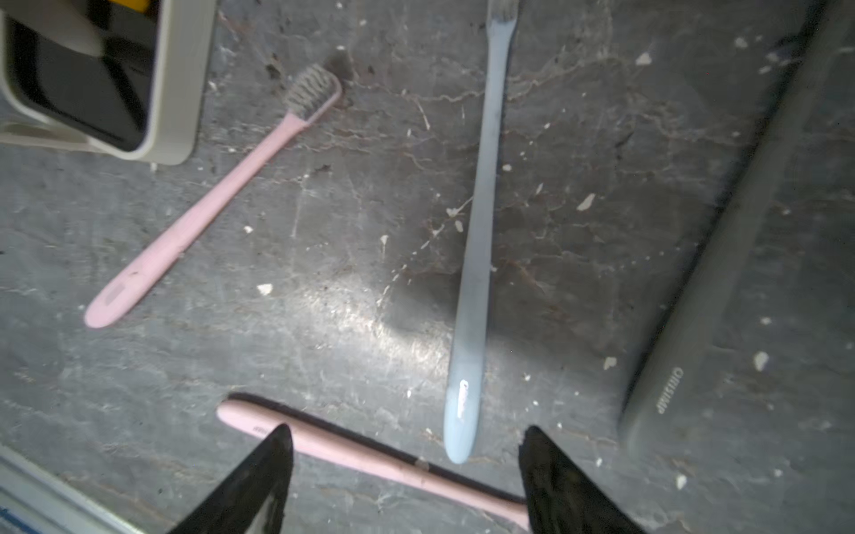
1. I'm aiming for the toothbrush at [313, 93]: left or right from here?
Left
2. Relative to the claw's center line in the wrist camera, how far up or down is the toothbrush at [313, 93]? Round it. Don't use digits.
Four inches up
